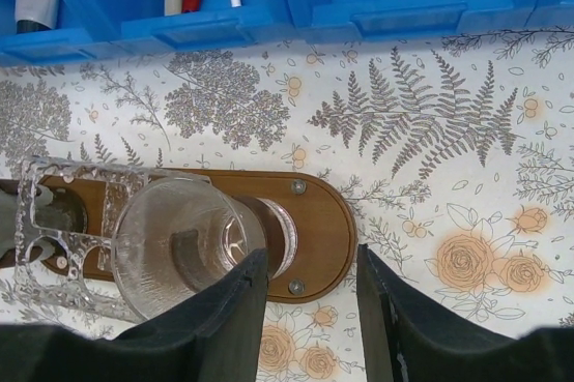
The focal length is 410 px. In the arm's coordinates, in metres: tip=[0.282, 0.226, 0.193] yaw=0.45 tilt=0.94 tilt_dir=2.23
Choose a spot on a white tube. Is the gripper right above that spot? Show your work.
White tube: at (37, 1)
Going straight down, the gripper lands at: (374, 238)
Error right in the image ≈ -0.308 m
Error up in the image ≈ 0.218 m
Image right, in the arm's axes = (cos(yaw), sin(yaw)) = (cos(0.45), sin(0.45)) = (0.900, 0.435)
Image up, in the arm's axes = (-sin(yaw), cos(yaw)) = (-0.435, 0.900)
Move = error right * image right + error up * image up = -0.308 * (0.900, 0.435) + 0.218 * (-0.435, 0.900) = (-0.372, 0.062) m
Target = tip + move = (0.282, 0.226) + (-0.372, 0.062) = (-0.090, 0.288) m
Length of the move = sqrt((-0.372)^2 + 0.062^2) = 0.377 m
Lined up (within 0.02 m)? 0.377 >= 0.02, so no
